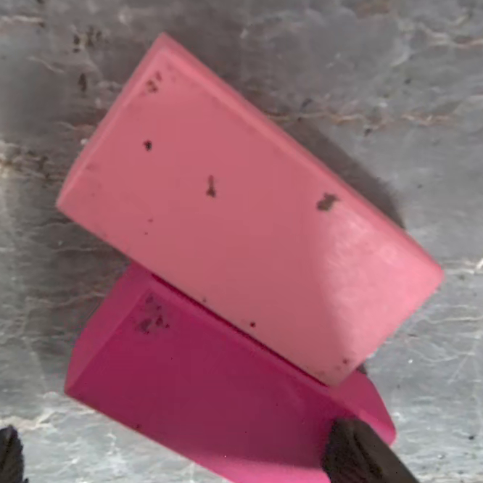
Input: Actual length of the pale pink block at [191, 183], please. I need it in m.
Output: 0.059 m
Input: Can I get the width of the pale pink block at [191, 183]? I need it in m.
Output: 0.029 m
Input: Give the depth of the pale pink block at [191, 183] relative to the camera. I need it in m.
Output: 0.073 m
